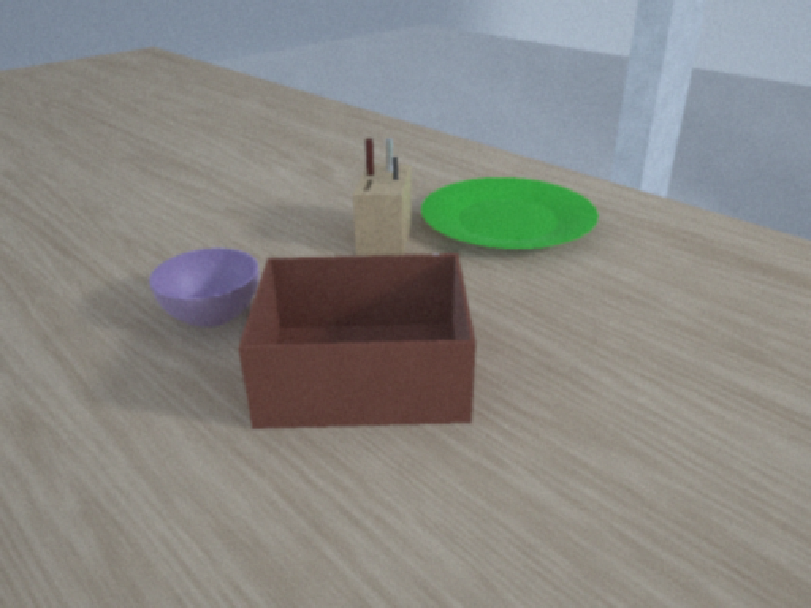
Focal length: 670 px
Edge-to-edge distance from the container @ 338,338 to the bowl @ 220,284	0.022 metres
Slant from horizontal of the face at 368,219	90°
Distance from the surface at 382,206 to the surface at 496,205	0.180 metres
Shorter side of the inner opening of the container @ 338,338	0.118 metres
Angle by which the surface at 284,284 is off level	90°
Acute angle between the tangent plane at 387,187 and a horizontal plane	2°
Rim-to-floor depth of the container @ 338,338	0.066 metres
